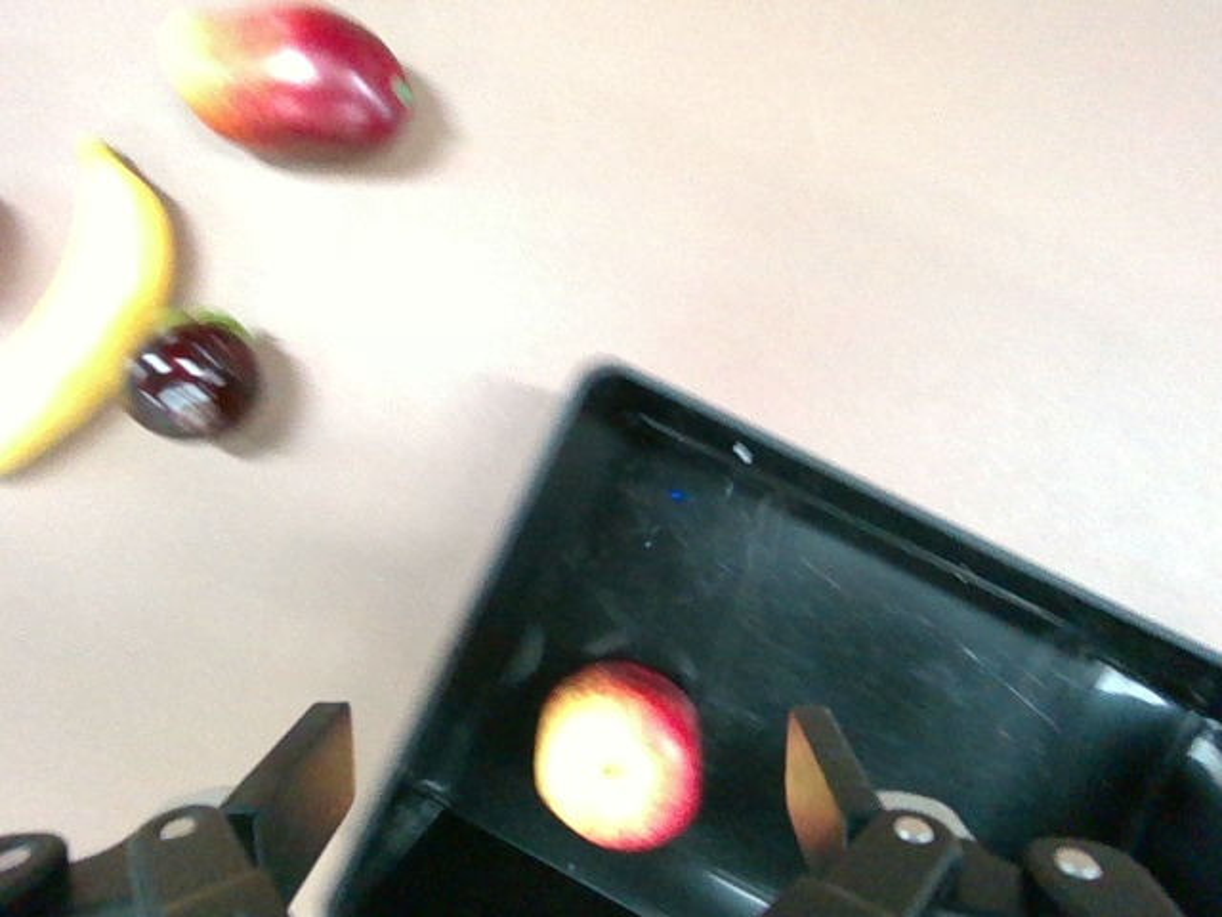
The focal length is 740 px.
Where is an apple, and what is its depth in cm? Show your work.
Position in the image: (617, 740)
Edge pixels: (535, 756), (701, 756)
Apparent size = 701 - 535 = 166 px
True size ~ 6.9 cm
Distance = focal length * true size / apparent size = 740 * 6.9 / 166 = 30.8 cm
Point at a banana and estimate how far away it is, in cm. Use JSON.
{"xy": [100, 310], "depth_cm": 37.8}
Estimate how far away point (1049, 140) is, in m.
0.346
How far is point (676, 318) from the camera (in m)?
0.364
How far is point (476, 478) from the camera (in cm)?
37.5
